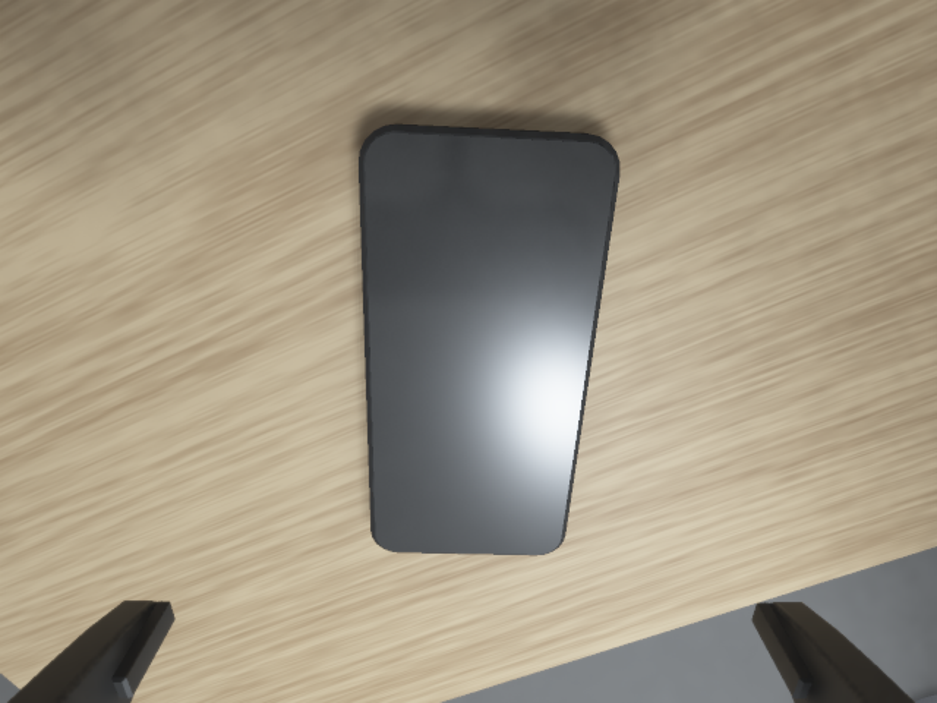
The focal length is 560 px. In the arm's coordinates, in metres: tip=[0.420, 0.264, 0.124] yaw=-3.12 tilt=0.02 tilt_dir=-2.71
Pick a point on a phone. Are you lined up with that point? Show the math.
Phone: at (479, 330)
Spot straight below the gripper: (460, 379)
Gap right in the image ≈ 0.006 m
Gap up in the image ≈ 0.017 m
Image right, in the arm's axes = (cos(yaw), sin(yaw)) = (cos(-3.12), sin(-3.12)) = (-1.000, -0.022)
Image up, in the arm's axes = (-sin(yaw), cos(yaw)) = (0.022, -1.000)
Move = gap right × image right + gap up × image up = 0.006 × (-1.000, -0.022) + 0.017 × (0.022, -1.000) = (-0.006, -0.017) m
Goal = tip + move = (0.420, 0.264) + (-0.006, -0.017) = (0.414, 0.247) m
Distance to move = √((-0.006)² + (-0.017)²) = 0.018 m
Lined up (within 0.02 m)? 0.018 < 0.02, so yes
